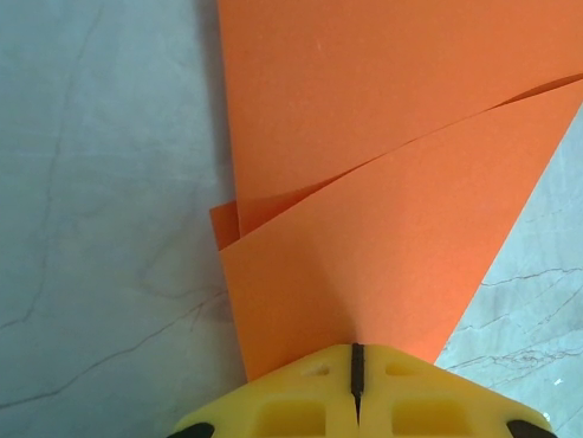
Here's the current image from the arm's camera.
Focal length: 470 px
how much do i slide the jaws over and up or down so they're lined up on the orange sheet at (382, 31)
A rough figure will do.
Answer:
right: 4 mm, up: 64 mm
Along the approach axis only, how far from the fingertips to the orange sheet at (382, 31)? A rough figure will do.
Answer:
7 mm
